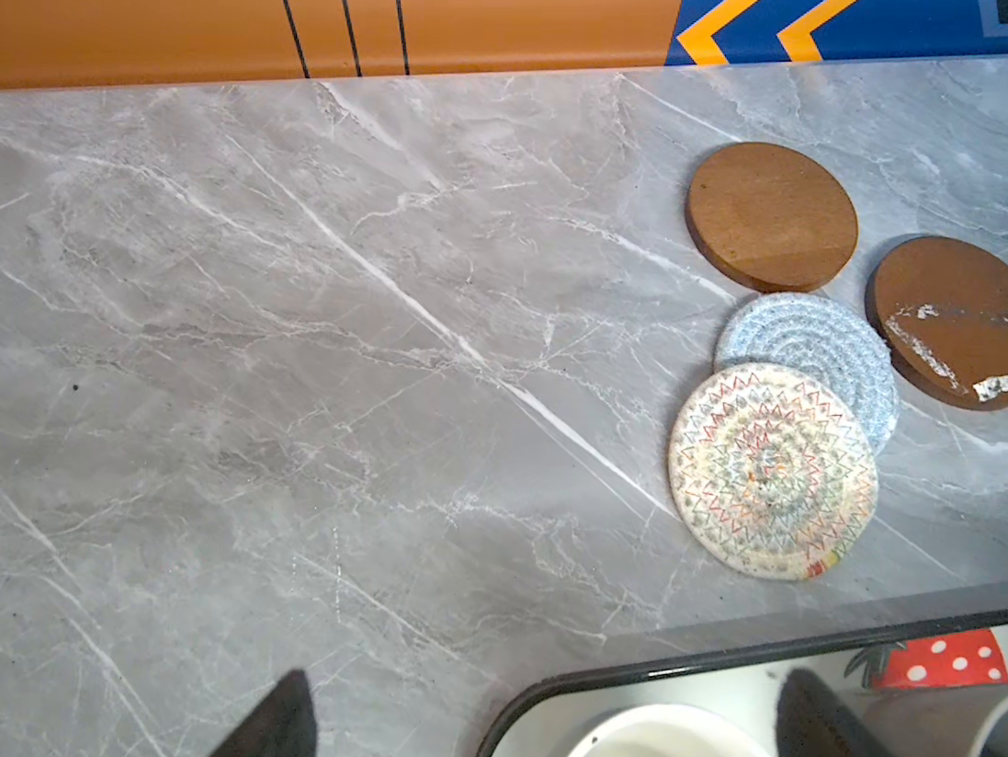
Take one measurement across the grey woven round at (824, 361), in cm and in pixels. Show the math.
True size ~ 10.3 cm
Edges: (734, 313), (898, 400)
Apparent size = sqrt((898 - 734)**2 + (400 - 313)**2) = 186 px
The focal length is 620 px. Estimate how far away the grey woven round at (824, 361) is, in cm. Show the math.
Depth = focal length * true size / apparent size = 620 * 10.3 / 186 = 34.3 cm
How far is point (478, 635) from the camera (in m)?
0.283
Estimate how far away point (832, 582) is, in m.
0.310
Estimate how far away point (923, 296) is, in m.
0.376
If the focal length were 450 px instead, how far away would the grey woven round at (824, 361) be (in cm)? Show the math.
Depth = focal length * true size / apparent size = 450 * 10.3 / 186 = 24.9 cm
